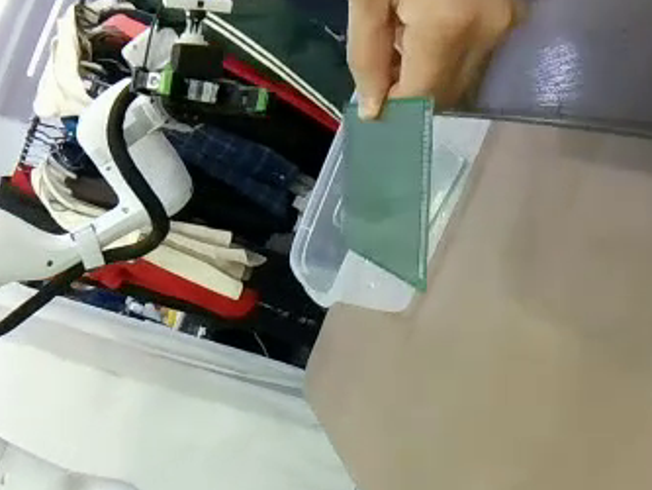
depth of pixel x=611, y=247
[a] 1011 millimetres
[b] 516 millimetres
[b] 516 millimetres
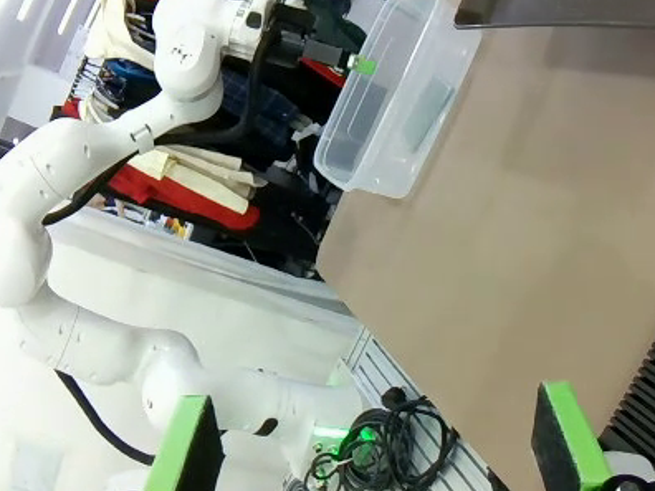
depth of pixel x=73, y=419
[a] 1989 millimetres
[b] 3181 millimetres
[a] 1989 millimetres
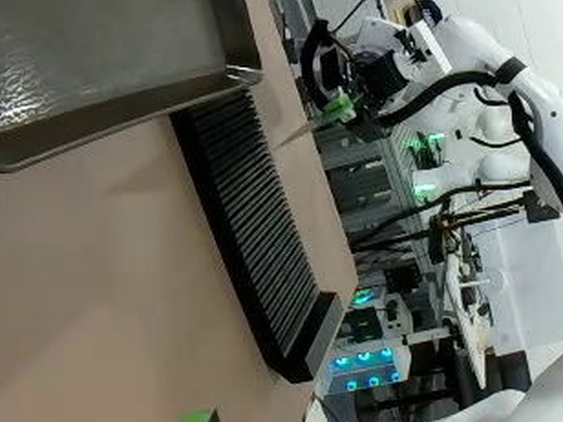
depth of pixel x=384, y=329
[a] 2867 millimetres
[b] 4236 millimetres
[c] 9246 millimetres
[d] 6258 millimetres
[a] 2867 millimetres
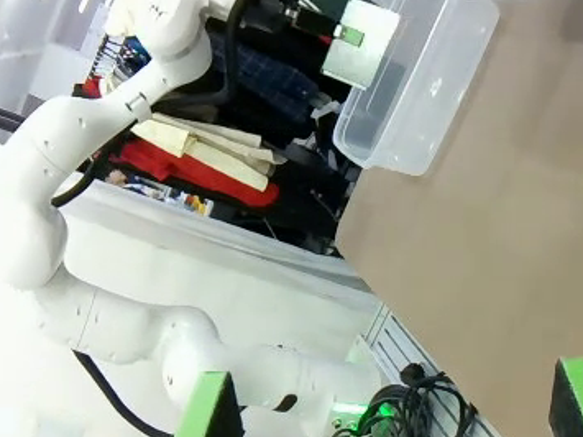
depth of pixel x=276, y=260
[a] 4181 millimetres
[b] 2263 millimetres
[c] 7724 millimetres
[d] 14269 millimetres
[b] 2263 millimetres
